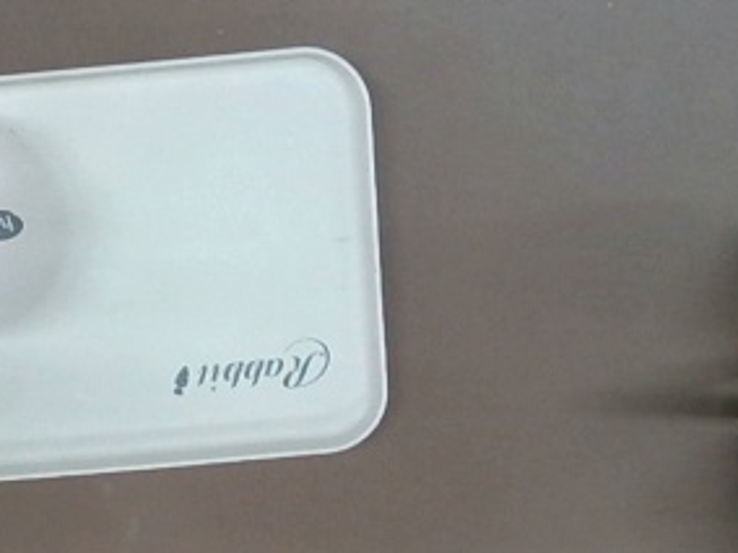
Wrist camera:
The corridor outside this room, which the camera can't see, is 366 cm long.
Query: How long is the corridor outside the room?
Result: 366 cm
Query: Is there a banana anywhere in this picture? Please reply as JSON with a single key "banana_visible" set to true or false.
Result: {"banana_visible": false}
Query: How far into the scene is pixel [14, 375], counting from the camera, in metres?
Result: Depth: 0.527 metres.
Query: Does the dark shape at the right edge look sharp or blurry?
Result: Blurry
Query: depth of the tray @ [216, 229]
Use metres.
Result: It's 0.529 metres away.
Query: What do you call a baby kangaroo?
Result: A joey
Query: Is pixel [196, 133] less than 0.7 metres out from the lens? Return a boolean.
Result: True
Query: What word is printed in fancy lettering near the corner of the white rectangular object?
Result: Rabbit
